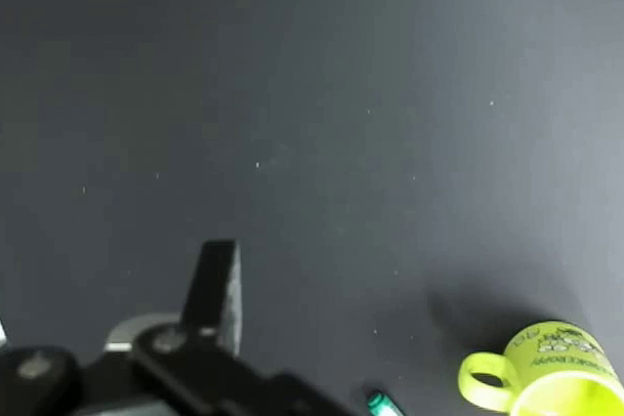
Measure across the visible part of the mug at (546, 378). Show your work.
Actual size ≈ 11.0 cm
Opposite edges: (458, 378), (617, 378)
Apparent size = 617 − 458 = 159 px
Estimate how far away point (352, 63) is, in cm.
59.0
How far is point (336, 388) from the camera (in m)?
0.656
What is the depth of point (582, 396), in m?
0.579
